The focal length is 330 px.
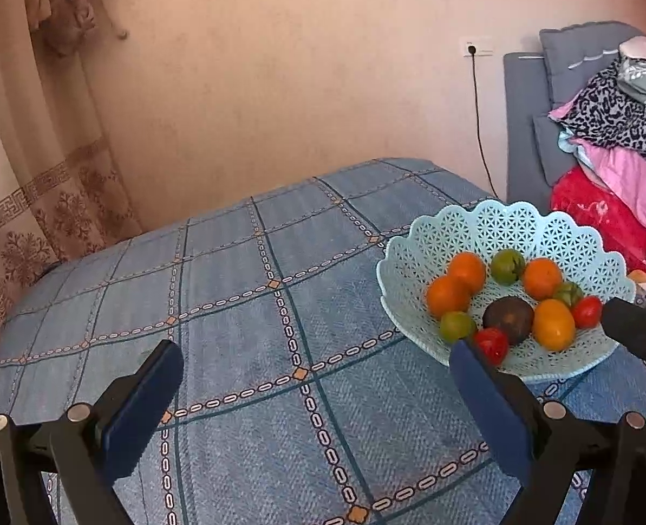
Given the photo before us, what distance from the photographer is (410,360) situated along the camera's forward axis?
0.250 metres

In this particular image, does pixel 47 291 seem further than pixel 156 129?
No

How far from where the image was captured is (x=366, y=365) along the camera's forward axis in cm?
25.8

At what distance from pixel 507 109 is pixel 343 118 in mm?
828

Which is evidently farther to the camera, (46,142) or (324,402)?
(46,142)

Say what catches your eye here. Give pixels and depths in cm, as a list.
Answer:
- blue checked tabletop (239,299): 35.6 cm

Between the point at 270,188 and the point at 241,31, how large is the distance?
59.9 cm

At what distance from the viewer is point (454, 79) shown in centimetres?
116.8

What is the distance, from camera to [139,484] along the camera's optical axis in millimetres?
187

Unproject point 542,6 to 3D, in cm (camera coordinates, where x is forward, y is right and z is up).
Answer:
(102.3, 113.1, 127.0)

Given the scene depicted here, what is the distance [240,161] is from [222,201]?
0.550 ft

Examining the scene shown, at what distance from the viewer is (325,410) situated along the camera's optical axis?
0.231m

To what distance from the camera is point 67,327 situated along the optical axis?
349 millimetres

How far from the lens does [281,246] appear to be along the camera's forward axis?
0.424m

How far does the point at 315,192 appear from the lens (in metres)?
0.544

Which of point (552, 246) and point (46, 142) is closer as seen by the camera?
point (552, 246)

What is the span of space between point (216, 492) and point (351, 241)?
0.302 metres

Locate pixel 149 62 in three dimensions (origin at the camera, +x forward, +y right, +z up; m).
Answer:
(0.869, -0.593, 0.677)
